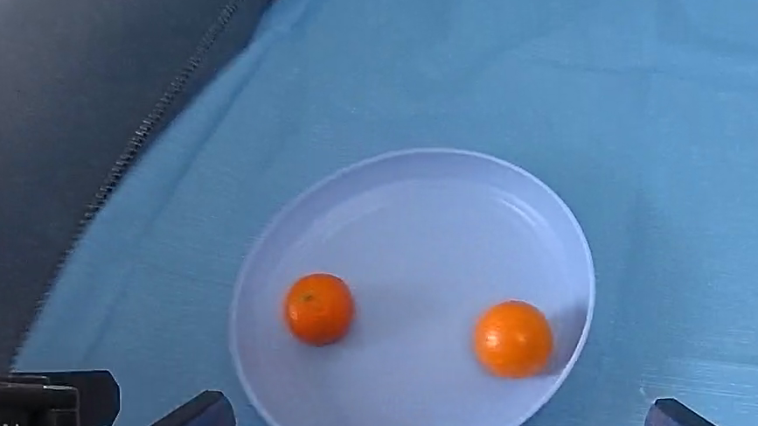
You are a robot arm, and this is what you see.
To look directly at the round orange @ (513, 338), should a person sharing the camera's viewpoint turn left or right?
right
From a fixed spot the same distance from both, which of the pale blue plate @ (430, 240) or the round orange @ (513, 338) would need more zoom to fill the frame?
the round orange
